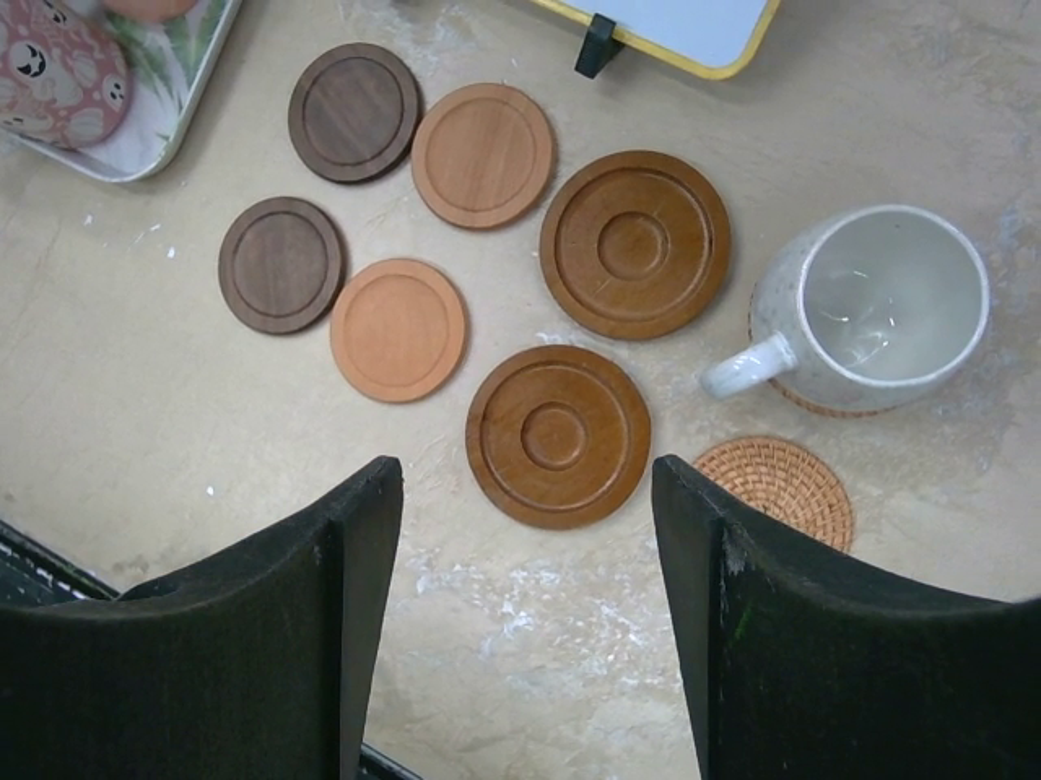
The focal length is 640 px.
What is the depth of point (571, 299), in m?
0.375
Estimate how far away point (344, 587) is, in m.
0.103
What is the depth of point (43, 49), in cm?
36.6
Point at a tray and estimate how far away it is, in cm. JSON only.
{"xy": [171, 56], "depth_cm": 42.8}
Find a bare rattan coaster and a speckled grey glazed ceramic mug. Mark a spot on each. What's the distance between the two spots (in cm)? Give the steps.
Bare rattan coaster: pixel (778, 478), depth ≈ 36.0 cm
Speckled grey glazed ceramic mug: pixel (872, 307), depth ≈ 34.6 cm
Difference across the image ≈ 10.5 cm
Depth difference = 36.0 - 34.6 = 1.4 cm
Distance = √(difference across the image² + depth difference²) = √(10.5² + 1.4²) = 10.6 cm
